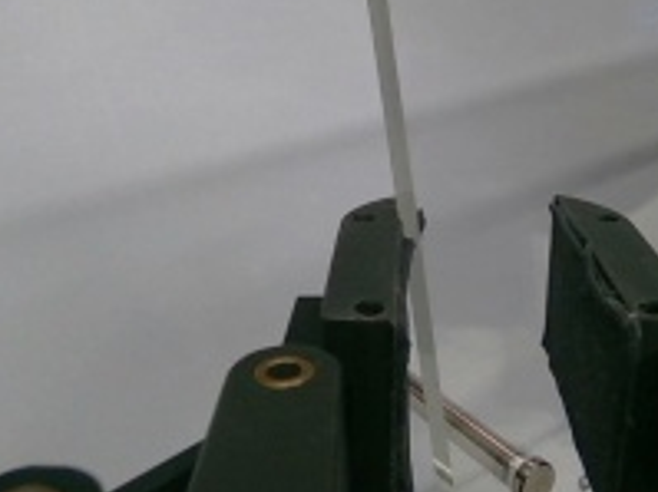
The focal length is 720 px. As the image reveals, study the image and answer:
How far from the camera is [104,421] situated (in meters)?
0.15

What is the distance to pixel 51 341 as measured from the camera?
0.16 metres

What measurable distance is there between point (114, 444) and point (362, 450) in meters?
0.09

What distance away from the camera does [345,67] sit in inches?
8.95

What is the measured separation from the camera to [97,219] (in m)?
0.18

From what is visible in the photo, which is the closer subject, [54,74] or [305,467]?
[305,467]

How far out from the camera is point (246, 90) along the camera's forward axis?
0.702 feet

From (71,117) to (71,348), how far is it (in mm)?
69

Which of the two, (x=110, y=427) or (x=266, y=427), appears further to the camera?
(x=110, y=427)

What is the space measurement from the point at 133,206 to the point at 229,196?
24mm

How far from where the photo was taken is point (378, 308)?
0.08 metres

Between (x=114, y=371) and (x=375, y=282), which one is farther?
(x=114, y=371)

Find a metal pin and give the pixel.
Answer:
[481, 447]

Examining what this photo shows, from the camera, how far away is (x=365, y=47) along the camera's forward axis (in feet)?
0.77

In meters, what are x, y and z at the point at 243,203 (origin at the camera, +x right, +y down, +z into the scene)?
(-0.022, -0.011, 0.190)

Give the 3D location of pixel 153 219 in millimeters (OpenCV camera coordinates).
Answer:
(-43, -7, 182)

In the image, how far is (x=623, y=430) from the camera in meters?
0.08

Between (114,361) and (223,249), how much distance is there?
0.04 metres
